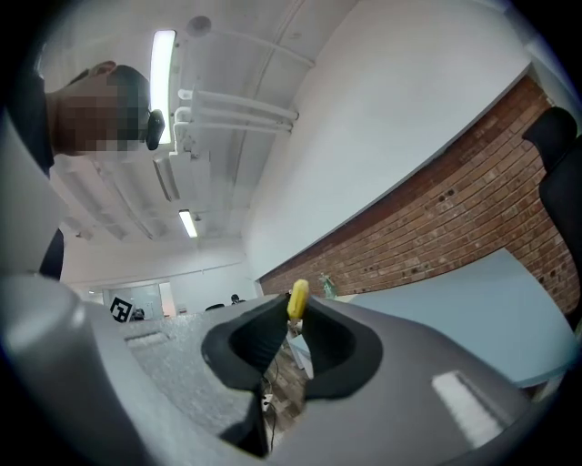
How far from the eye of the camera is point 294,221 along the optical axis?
1.71m

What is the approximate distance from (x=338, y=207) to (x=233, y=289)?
3.85 m

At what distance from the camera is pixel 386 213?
91.6cm

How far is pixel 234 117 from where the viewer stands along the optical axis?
1.14 meters

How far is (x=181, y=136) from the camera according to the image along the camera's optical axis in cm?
106.2

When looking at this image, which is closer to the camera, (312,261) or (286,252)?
(312,261)

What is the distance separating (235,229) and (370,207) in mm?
3922

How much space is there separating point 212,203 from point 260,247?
1458mm

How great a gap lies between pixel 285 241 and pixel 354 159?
136.4 cm

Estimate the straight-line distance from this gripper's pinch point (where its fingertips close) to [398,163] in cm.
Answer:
97.1

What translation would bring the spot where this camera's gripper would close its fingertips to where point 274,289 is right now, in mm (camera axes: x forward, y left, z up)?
(2890, 470, -1296)

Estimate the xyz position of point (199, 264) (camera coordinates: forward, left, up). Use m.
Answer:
(3.516, 2.785, -0.982)

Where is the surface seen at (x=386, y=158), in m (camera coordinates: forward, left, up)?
(0.730, -0.585, 0.459)

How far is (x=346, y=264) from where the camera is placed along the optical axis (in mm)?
1297

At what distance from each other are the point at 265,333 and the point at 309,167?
146.4 cm

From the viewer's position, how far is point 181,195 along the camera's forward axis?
5.670 feet

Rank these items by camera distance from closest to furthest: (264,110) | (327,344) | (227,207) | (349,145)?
1. (327,344)
2. (349,145)
3. (264,110)
4. (227,207)

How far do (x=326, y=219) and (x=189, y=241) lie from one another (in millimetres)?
4221

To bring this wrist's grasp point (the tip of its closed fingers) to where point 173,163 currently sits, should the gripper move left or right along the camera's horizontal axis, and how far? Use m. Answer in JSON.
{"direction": "left", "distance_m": 1.460}

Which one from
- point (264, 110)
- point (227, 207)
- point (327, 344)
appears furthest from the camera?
point (227, 207)

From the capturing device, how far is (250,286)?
3911mm

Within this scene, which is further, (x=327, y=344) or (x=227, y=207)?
(x=227, y=207)

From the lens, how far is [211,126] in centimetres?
108.7

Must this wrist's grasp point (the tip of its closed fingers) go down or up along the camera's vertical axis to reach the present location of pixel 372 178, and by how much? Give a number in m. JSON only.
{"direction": "up", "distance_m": 0.408}

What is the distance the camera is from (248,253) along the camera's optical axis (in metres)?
3.89

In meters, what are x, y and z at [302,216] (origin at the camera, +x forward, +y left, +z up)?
(1.560, -0.082, 0.166)

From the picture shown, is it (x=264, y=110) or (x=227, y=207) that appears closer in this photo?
(x=264, y=110)
